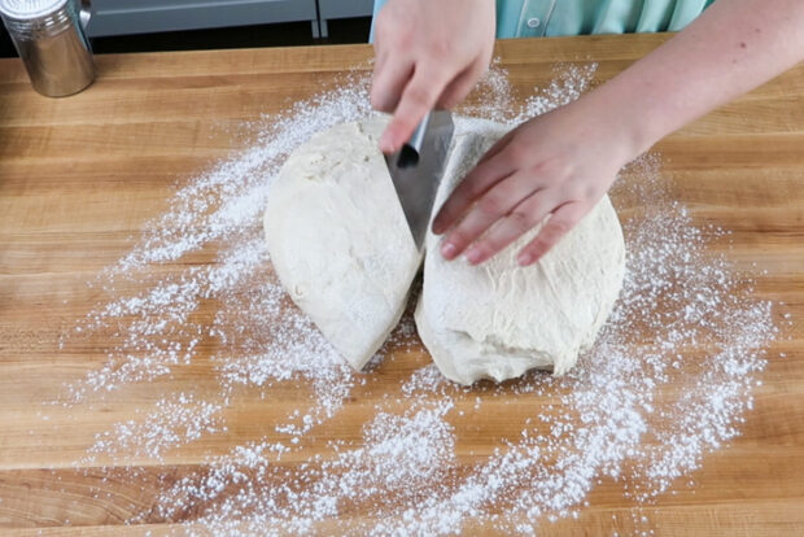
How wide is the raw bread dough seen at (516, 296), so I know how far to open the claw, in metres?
About 0.161m, judging by the image.

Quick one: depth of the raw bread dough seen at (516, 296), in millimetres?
Roughly 946mm.

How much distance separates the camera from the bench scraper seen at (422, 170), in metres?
0.956m.

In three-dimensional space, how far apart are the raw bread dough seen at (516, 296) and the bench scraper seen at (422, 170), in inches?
~5.1in

